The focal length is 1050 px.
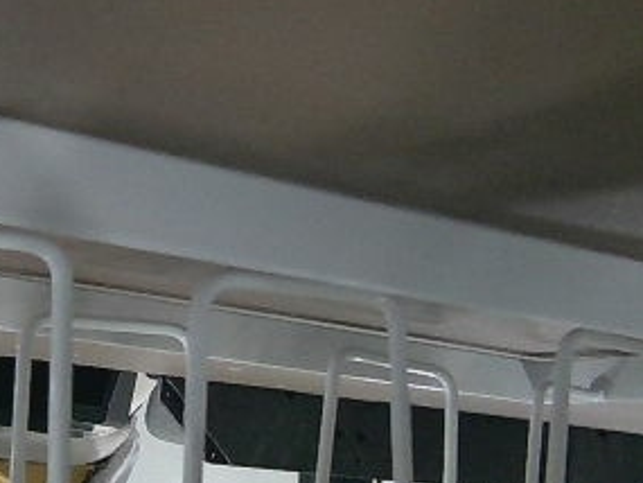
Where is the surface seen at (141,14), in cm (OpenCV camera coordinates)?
(-1.7, -2.2, 10.2)

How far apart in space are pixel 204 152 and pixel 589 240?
0.075m

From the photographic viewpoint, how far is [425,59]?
4.33 inches

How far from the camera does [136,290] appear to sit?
0.285 m

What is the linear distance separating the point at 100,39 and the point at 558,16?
0.147 ft

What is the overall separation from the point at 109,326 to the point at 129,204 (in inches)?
5.93

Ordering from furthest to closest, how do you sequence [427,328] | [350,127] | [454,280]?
[427,328], [454,280], [350,127]

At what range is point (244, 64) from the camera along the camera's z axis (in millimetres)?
114

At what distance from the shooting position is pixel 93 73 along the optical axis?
11.8cm

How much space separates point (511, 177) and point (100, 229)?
58 mm

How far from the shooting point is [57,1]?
10.0cm

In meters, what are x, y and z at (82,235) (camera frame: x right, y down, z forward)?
(-0.033, -0.001, 0.145)

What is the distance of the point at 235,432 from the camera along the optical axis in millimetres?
593

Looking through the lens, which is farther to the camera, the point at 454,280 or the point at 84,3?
the point at 454,280

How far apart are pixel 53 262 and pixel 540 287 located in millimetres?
84

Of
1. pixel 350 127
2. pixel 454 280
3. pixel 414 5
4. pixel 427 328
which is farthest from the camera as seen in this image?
pixel 427 328

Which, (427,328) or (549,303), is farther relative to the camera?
(427,328)

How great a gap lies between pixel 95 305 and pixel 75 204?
0.152 metres

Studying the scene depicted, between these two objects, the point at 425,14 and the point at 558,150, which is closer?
the point at 425,14

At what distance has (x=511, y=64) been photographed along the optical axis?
11.0 cm

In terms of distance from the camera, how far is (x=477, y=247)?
0.181 metres

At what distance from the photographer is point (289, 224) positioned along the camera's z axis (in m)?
0.162

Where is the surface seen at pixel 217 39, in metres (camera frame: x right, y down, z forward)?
(-0.011, -0.020, 0.107)
